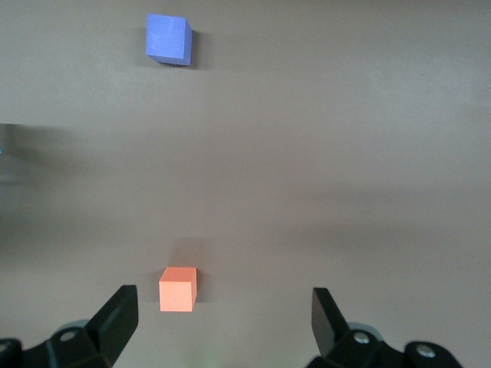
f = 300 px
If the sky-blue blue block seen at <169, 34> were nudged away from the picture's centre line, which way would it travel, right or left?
left
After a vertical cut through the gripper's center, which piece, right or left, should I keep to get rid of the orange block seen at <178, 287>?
right
